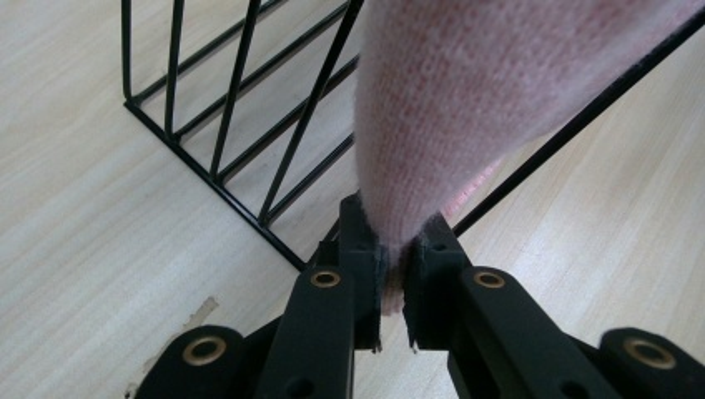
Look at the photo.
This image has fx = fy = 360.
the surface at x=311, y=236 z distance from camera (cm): 18
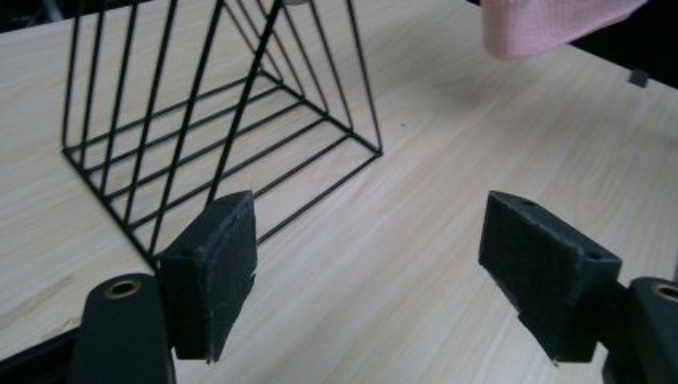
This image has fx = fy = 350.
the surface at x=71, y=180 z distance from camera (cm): 25
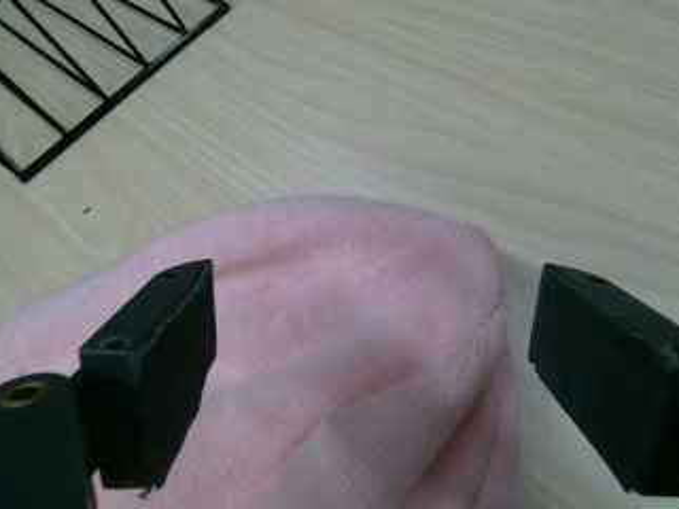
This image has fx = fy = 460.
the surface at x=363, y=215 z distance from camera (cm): 16
